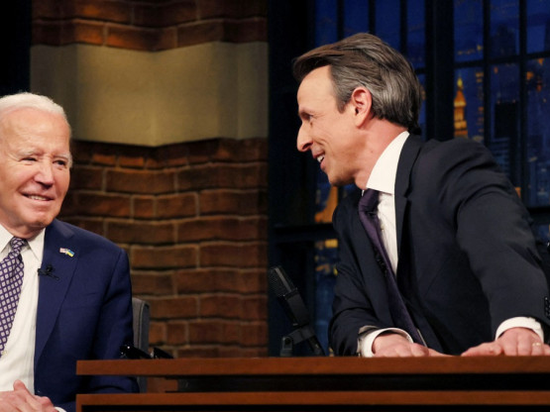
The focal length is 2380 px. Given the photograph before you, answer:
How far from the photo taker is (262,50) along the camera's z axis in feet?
31.7

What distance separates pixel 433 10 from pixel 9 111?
11.9ft

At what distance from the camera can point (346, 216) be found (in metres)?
5.39

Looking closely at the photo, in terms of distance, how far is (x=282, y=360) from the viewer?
10.8 ft

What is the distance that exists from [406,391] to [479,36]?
581 cm

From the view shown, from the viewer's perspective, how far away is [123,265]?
5689 millimetres

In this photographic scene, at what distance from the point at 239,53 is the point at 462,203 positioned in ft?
16.6

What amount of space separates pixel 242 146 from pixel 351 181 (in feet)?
14.1

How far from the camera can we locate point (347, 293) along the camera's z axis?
17.4 ft

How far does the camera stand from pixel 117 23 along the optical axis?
32.3 feet

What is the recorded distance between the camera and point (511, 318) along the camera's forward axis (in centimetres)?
384

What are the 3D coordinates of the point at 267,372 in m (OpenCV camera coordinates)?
(-0.01, 0.23, 3.29)

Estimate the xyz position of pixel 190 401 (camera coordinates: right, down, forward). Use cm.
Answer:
(-12, 29, 347)

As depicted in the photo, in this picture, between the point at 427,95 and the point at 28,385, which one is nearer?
the point at 28,385

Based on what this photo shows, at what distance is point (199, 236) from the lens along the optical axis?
31.9 feet

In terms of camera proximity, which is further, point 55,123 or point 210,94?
point 210,94

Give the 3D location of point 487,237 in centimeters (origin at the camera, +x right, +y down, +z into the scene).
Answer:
(39, 6, 436)

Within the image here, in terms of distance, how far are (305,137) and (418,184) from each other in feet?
1.71

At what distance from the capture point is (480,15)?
8.87 m

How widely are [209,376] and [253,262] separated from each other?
6.05 m

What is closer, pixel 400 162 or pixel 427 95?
pixel 400 162
